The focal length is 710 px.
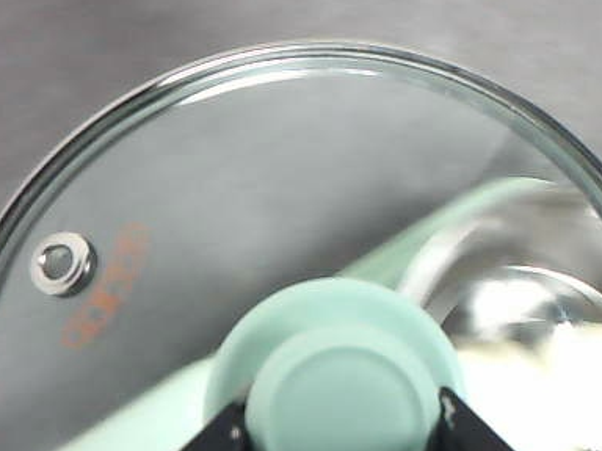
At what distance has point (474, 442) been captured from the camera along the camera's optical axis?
0.097 metres

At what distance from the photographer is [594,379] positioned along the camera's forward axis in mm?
161

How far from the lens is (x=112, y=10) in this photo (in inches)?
17.29

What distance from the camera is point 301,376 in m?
0.103

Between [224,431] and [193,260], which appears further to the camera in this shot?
[193,260]

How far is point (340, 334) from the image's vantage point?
10.4 centimetres

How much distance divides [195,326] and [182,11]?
319mm

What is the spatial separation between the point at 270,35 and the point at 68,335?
1.051 ft

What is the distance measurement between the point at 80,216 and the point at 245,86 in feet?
0.145

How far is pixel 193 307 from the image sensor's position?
0.165 metres

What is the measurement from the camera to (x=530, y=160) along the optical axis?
0.153m

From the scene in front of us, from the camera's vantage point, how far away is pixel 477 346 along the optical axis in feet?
0.554

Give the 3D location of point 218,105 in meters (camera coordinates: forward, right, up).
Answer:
(0.158, -0.018, 0.026)

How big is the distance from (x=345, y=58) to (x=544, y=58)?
1.111 feet

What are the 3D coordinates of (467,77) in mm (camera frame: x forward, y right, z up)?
(153, 36, 32)

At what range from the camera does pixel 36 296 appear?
15.2 cm

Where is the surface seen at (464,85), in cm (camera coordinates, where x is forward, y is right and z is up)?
(15.1, 3.5, 3.0)

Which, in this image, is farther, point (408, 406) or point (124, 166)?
point (124, 166)

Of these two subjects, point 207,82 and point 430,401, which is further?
point 207,82

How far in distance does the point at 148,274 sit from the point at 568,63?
0.374m

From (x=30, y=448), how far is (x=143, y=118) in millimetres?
74
